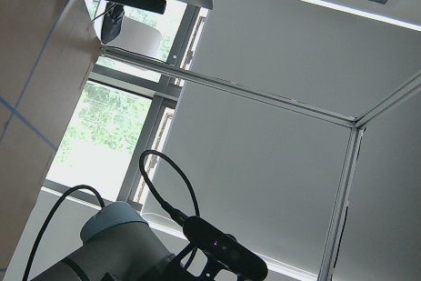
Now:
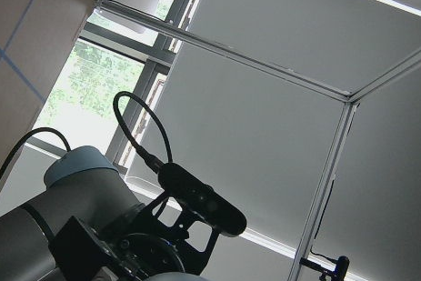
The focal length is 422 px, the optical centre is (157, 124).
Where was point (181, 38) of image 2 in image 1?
[184, 78]
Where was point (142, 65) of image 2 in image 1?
[149, 101]
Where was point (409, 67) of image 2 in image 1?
[410, 92]
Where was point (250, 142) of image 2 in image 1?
[262, 169]
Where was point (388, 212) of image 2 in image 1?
[410, 231]
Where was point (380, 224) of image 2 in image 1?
[402, 243]
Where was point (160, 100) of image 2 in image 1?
[170, 133]
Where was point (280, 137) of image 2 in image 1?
[292, 162]
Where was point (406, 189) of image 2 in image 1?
out of view
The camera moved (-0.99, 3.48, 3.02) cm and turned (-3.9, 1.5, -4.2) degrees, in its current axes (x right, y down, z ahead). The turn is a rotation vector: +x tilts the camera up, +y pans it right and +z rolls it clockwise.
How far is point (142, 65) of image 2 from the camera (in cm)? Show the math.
In image 1: (149, 101)
Lens distortion: small
Corrected for the turn = (149, 101) rotated by (3.9, -1.5, 4.2) degrees = (141, 71)
Disparity in y = 71 − 65 = 6 px, too small to triangulate
Depth ≈ 287.1 cm
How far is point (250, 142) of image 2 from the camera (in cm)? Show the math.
In image 1: (262, 169)
Lens distortion: small
Corrected for the turn = (262, 169) rotated by (3.9, -1.5, 4.2) degrees = (247, 147)
Disparity in y = 147 − 142 = 5 px, too small to triangulate
Depth ≈ 255.4 cm
